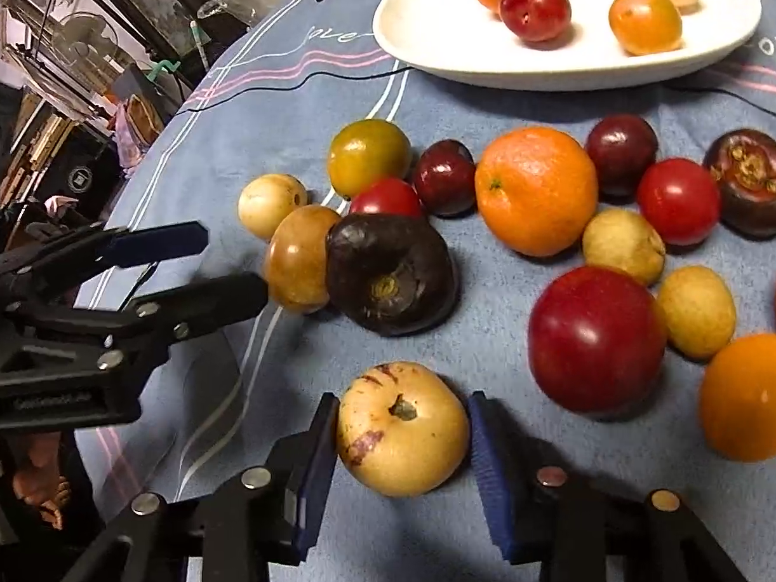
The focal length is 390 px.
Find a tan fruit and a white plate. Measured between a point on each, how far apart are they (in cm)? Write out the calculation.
Tan fruit: at (402, 427), depth ≈ 10.0 cm
White plate: at (430, 22), depth ≈ 22.1 cm
Difference across the image ≈ 23.0 cm
Depth difference = 22.1 - 10.0 = 12.1 cm
Straight-line distance = √(difference across the image² + depth difference²) = √(23.0² + 12.1²) = 26.0 cm
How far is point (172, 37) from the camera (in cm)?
122.5
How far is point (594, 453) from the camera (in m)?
0.10
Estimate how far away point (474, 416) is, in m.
0.11
